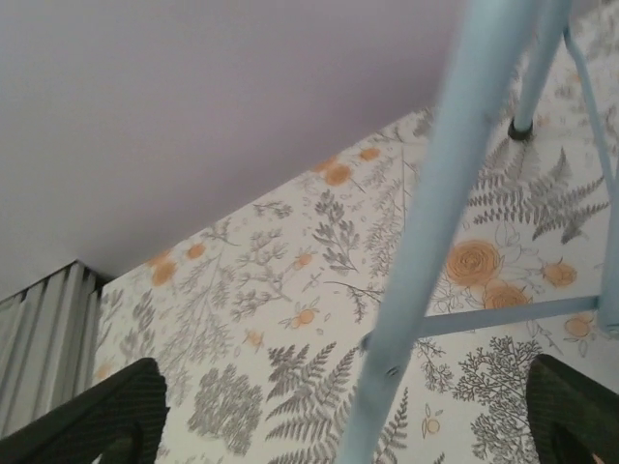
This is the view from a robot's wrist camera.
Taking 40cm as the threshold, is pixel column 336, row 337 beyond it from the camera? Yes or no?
no
